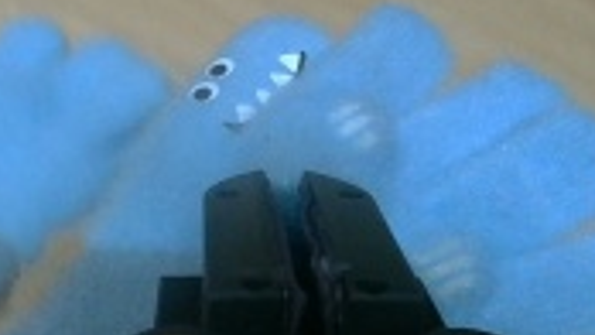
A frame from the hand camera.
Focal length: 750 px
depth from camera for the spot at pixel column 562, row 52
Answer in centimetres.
25.4

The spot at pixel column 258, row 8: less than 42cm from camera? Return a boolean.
true

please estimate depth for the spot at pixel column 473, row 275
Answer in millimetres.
107

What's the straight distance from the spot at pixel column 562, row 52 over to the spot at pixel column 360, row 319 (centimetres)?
20.3

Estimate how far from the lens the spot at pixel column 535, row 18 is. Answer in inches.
10.3

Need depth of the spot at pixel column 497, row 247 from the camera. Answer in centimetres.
11.0

